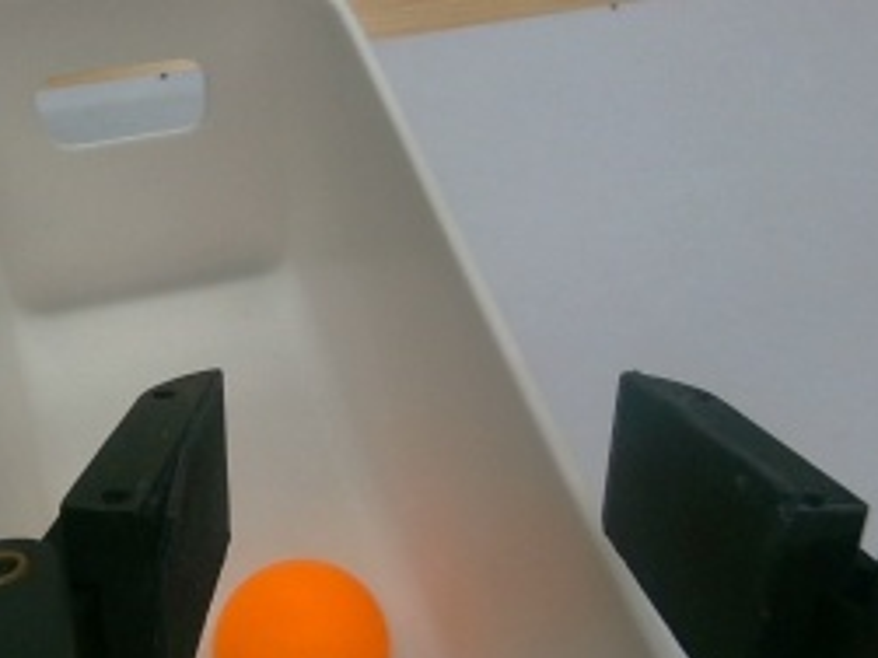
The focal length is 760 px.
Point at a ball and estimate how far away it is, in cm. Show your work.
Location: (302, 649)
Endpoints: (215, 652), (390, 652)
Span in pixels = 390 − 215 = 175 px
True span ≈ 4.2 cm
Depth = focal length × true span ÷ span in pixels = 760 × 4.2 ÷ 175 = 18.2 cm
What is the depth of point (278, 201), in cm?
22.8
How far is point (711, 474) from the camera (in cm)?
8.2
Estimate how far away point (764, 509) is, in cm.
7.4
